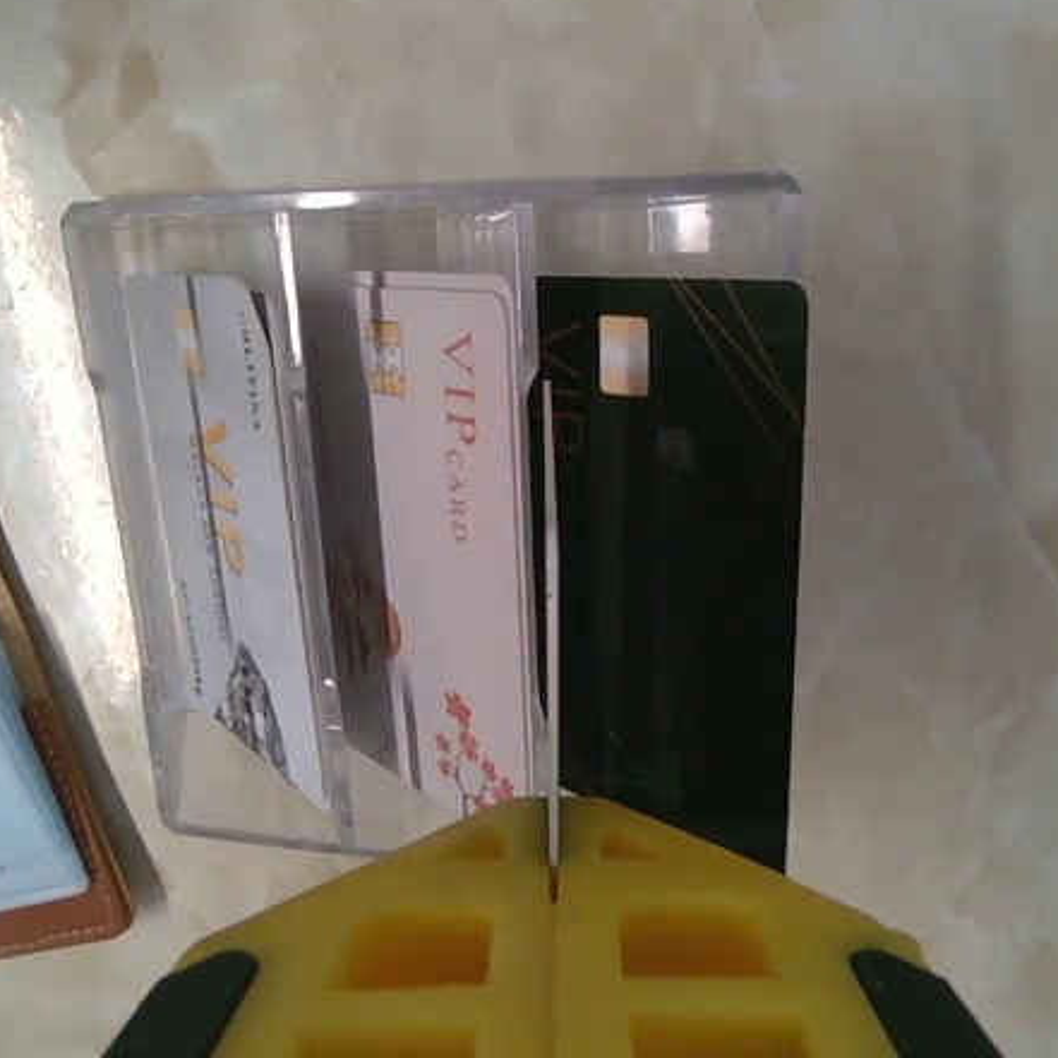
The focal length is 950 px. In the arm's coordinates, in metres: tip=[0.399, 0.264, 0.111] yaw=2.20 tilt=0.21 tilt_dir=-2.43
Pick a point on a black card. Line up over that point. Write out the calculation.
Black card: pixel (684, 603)
Spot straight below the gripper: (560, 653)
Gap right in the picture ≈ 0.018 m
Gap up in the picture ≈ 0.009 m
Picture right, in the arm's axes = (cos(yaw), sin(yaw)) = (cos(2.20), sin(2.20)) = (-0.589, 0.808)
Picture up, in the arm's axes = (-sin(yaw), cos(yaw)) = (-0.808, -0.589)
Move = gap right * picture right + gap up * picture up = 0.018 * (-0.589, 0.808) + 0.009 * (-0.808, -0.589) = (-0.018, 0.009) m
Goal = tip + move = (0.399, 0.264) + (-0.018, 0.009) = (0.381, 0.273) m
Distance to move = sqrt((-0.018)^2 + 0.009^2) = 0.02012 m
Lined up already (within 0.02 m)? 0.02012 >= 0.02, so no
